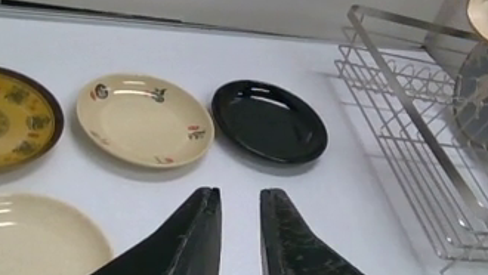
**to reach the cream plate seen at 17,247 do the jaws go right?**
No.

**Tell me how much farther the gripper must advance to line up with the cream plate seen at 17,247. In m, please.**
0.140

